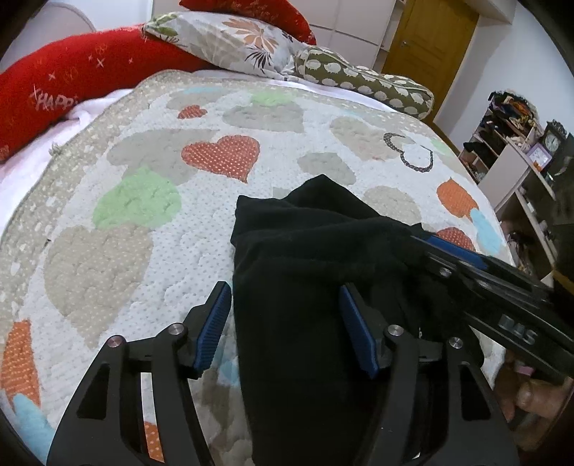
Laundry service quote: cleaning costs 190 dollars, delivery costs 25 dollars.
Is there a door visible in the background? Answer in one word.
Yes
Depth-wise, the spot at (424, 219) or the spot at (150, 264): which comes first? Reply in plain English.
Of the spot at (424, 219) and the spot at (150, 264), the lower depth value goes to the spot at (150, 264).
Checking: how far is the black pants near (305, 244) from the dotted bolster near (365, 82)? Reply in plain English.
In the real scene, the black pants near (305, 244) and the dotted bolster near (365, 82) are separated by 57.3 centimetres, point to point.
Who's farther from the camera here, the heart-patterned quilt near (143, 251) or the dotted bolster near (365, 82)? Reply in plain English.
Of the heart-patterned quilt near (143, 251) and the dotted bolster near (365, 82), the one sitting further away is the dotted bolster.
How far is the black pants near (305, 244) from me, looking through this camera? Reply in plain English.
Measured from the camera, the black pants near (305, 244) is 12.2 centimetres away.
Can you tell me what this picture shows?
A black gripper reaches over a dark garment lying on a patterned quilt on a bed, with pillows, a door and a cluttered shelf behind.
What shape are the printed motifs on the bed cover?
They are heart-shaped.
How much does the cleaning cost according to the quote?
The cleaning costs 190 dollars.
